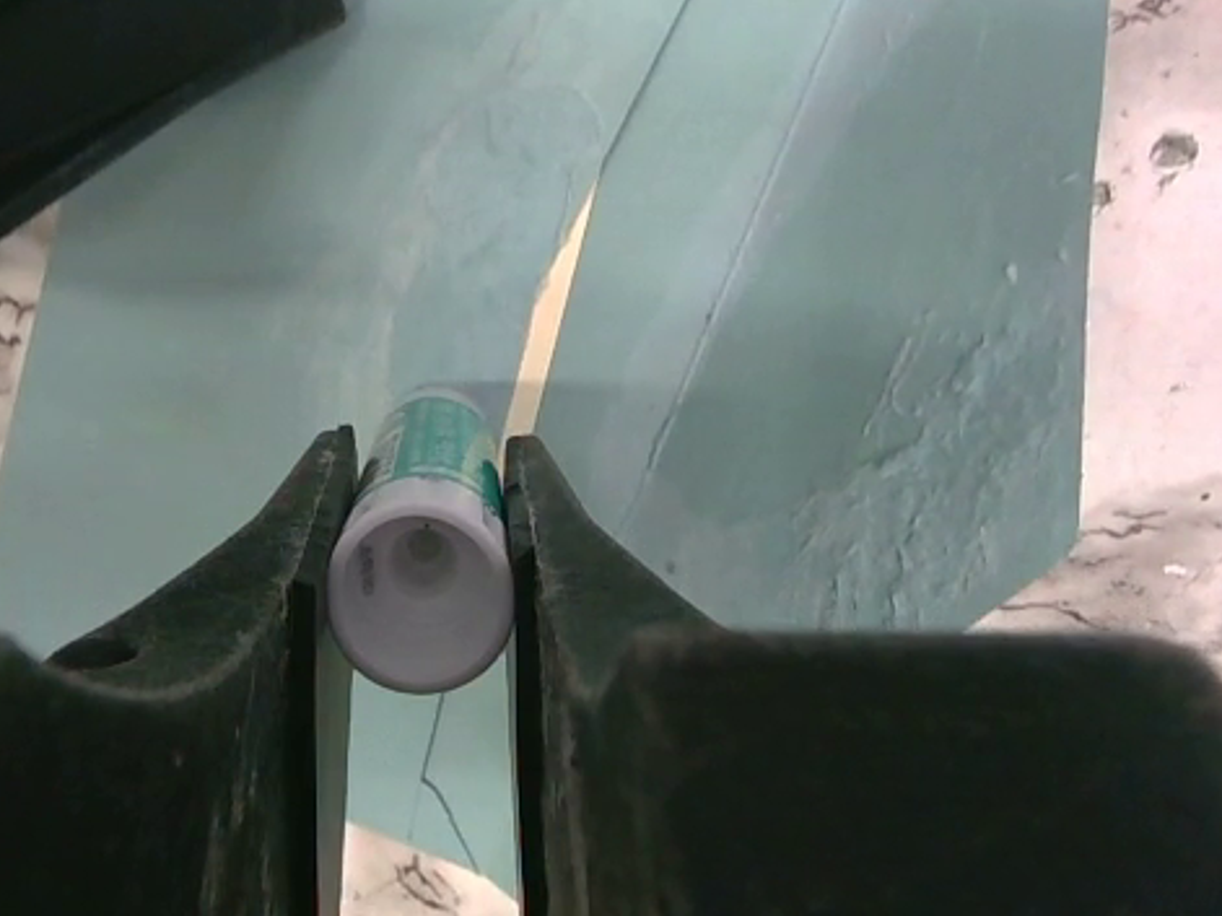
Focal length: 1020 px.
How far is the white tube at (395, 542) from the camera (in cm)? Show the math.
Real size ~ 1.8 cm
Opposite edges: (335, 542), (507, 542)
Size in pixels = 507 - 335 = 172 px
Distance = focal length * real size / size in pixels = 1020 * 1.8 / 172 = 10.7 cm
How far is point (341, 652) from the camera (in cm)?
10.9
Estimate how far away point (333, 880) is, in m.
0.109
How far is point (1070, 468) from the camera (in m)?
0.165
